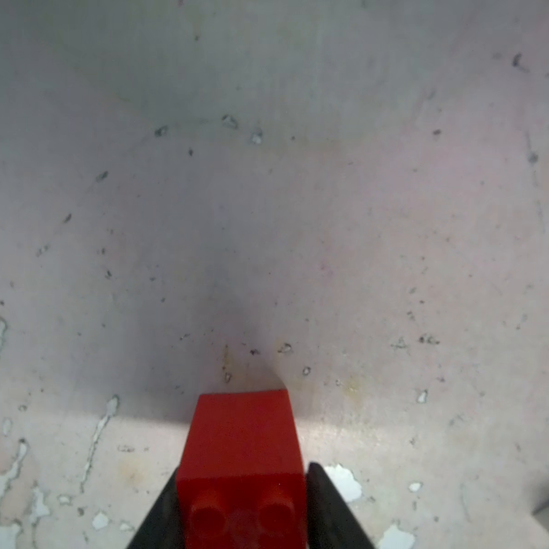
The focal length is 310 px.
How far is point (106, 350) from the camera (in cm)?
10.5
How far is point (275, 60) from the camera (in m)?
0.087
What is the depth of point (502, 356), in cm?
10.4
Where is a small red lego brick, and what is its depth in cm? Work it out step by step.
Location: (241, 485)
Endpoints: (178, 470), (303, 469)
Size in the image = sqrt((303 - 178)**2 + (470 - 469)**2) = 125 px
Physical size ~ 3.0 cm
Distance from the camera = focal length * physical size / size in the image = 310 * 3.0 / 125 = 7.4 cm
